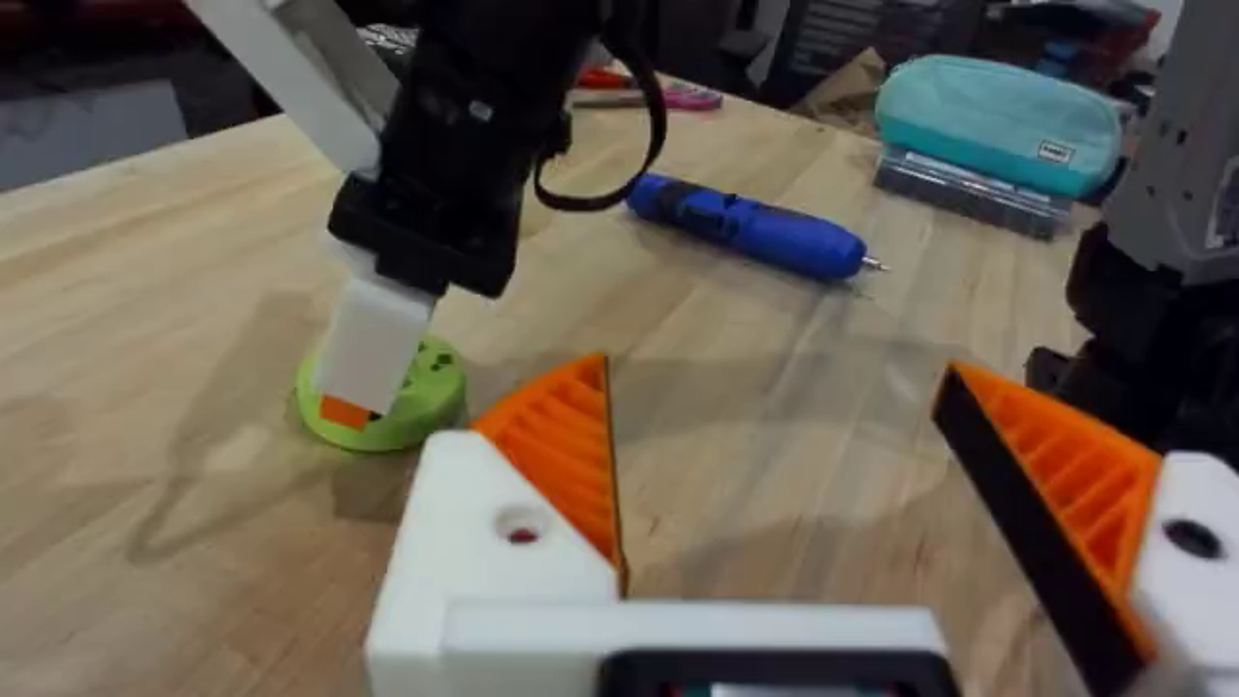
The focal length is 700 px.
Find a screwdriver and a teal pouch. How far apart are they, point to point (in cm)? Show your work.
Screwdriver: at (785, 239), depth: about 56.4 cm
Teal pouch: at (982, 115), depth: about 72.8 cm
Difference in the image plane: about 28.9 cm
Depth difference = 72.8 - 56.4 = 16.4 cm
Straight-line distance = sqrt(difference in the image plane^2 + depth difference^2) = sqrt(28.9^2 + 16.4^2) = 33.2 cm
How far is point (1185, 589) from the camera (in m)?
0.104
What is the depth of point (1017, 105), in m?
0.728
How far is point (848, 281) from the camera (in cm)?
59.0
